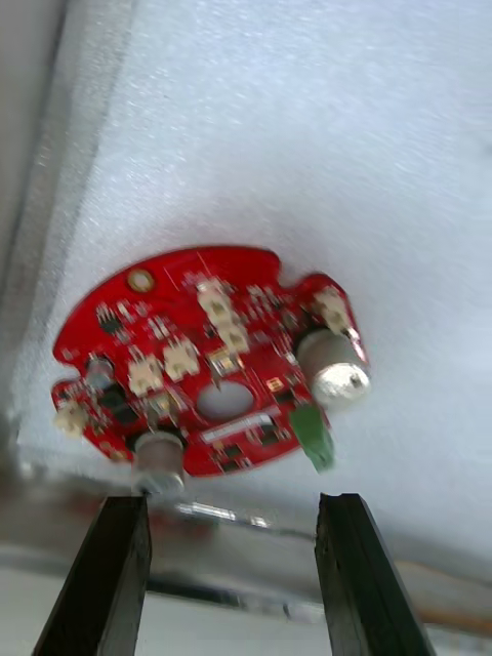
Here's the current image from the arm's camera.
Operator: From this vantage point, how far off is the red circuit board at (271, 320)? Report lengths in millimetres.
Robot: 109
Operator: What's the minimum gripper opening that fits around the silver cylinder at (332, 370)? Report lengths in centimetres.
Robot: 1.5
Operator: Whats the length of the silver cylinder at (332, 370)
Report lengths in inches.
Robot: 0.8
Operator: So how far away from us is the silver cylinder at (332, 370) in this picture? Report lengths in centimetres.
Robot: 10.2
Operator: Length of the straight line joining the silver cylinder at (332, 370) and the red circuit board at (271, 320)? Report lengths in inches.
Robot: 0.8
